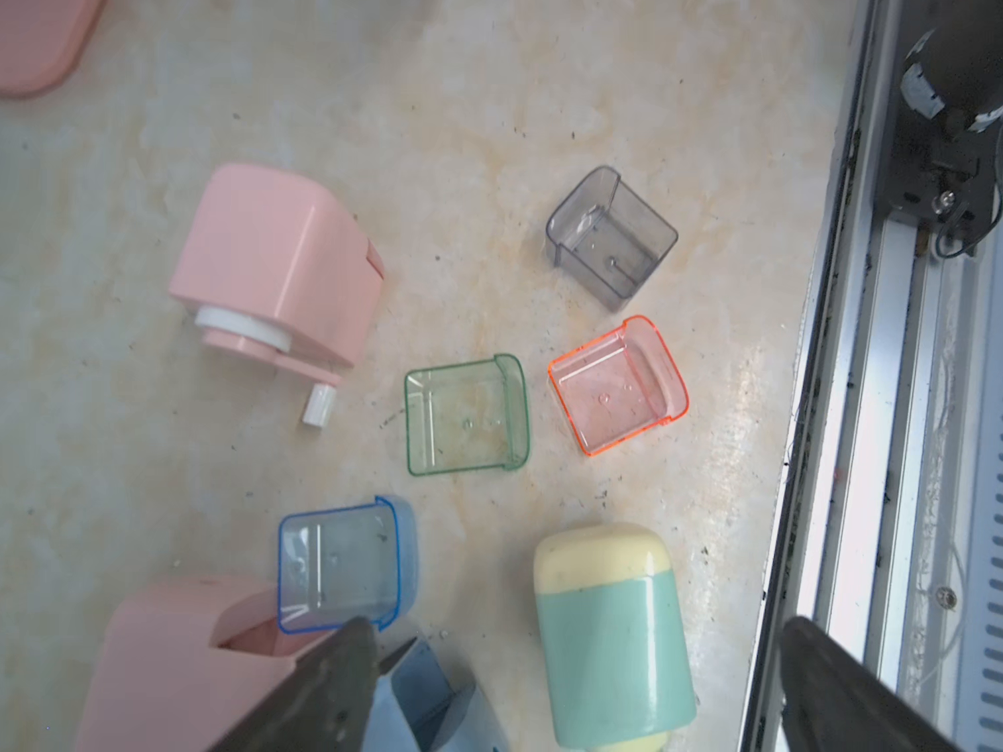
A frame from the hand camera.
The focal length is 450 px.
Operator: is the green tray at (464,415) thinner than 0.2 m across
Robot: yep
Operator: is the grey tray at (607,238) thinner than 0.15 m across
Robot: yep
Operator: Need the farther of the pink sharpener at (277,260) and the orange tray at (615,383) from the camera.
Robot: the orange tray
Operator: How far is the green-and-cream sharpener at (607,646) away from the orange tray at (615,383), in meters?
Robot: 0.128 m
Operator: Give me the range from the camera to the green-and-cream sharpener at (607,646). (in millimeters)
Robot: 157 mm
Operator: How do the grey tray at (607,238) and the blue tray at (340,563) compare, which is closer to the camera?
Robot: the blue tray
